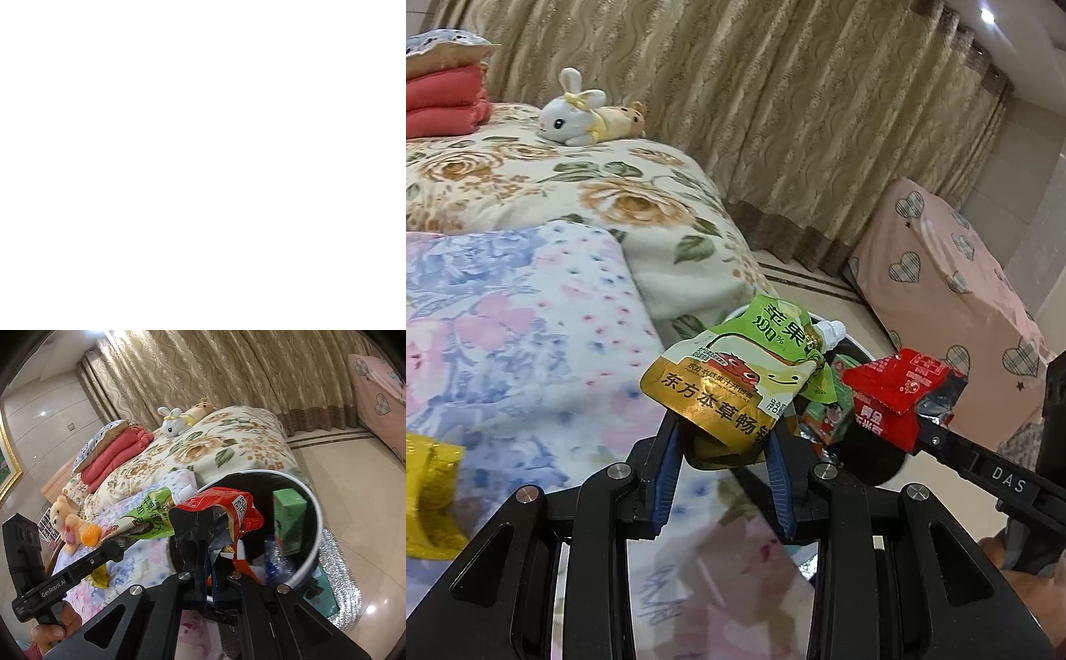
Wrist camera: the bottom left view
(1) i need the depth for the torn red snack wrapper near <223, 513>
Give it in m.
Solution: 0.083 m
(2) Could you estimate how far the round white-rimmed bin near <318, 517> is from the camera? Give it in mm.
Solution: 137 mm
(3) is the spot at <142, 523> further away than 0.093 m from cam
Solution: Yes
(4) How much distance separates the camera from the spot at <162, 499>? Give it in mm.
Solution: 175 mm
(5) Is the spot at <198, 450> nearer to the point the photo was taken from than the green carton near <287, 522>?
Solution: No
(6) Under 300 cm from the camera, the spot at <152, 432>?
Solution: Yes
